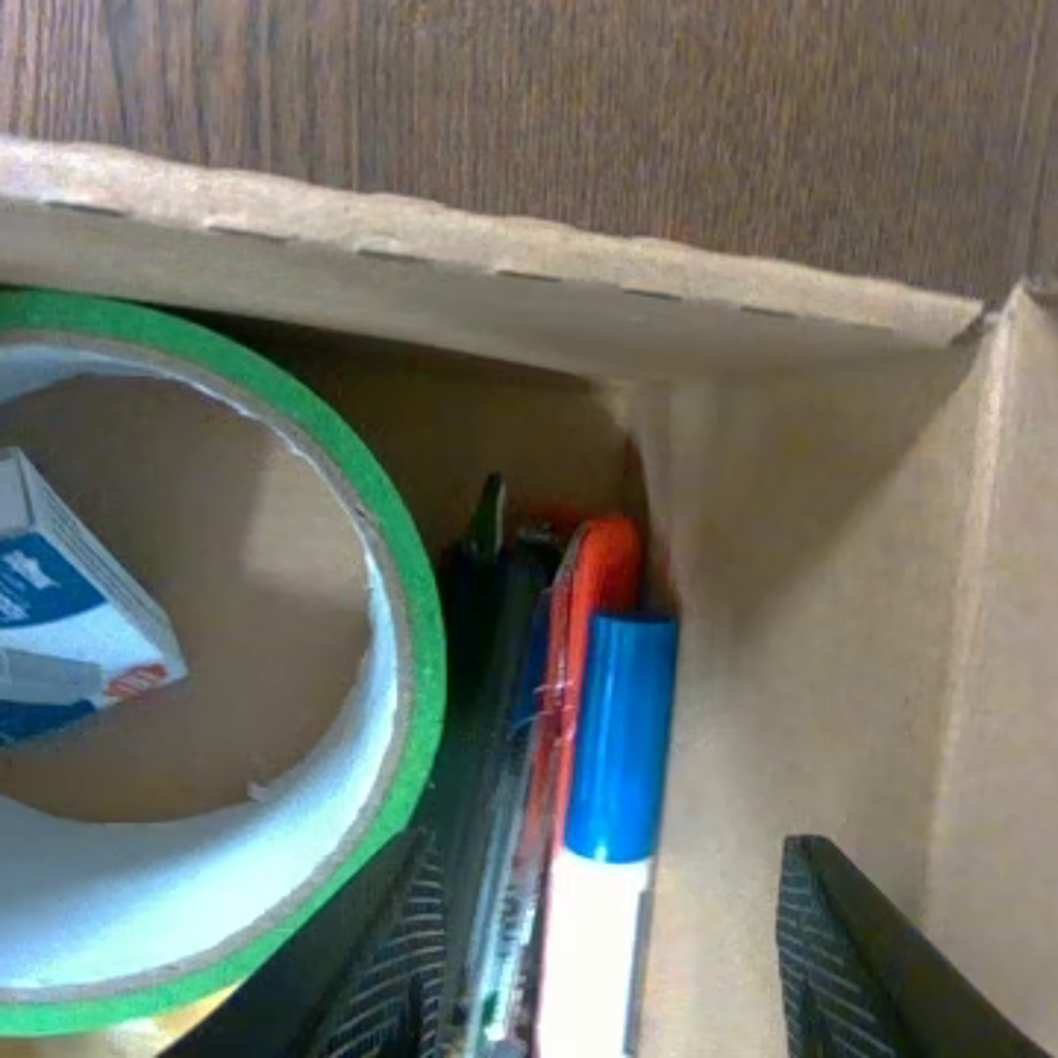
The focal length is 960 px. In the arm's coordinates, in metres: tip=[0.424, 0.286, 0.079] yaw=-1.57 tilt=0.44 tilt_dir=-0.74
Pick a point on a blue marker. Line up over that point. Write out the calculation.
Blue marker: pixel (612, 812)
Going straight down, the gripper lands at: (506, 718)
Error right in the image ≈ 0.016 m
Error up in the image ≈ -0.015 m
Image right, in the arm's axes = (cos(yaw), sin(yaw)) = (cos(-1.57), sin(-1.57)) = (0.001, -1.000)
Image up, in the arm's axes = (-sin(yaw), cos(yaw)) = (1.000, 0.001)
Move = error right × image right + error up × image up = 0.016 × (0.001, -1.000) + (-0.015) × (1.000, 0.001) = (-0.015, -0.016) m
Target = tip + move = (0.424, 0.286) + (-0.015, -0.016) = (0.409, 0.270) m
Distance to move = √((-0.015)² + (-0.016)²) = 0.022 m
Lined up before the move (within 0.02 m)? 0.022 ≥ 0.02, so no
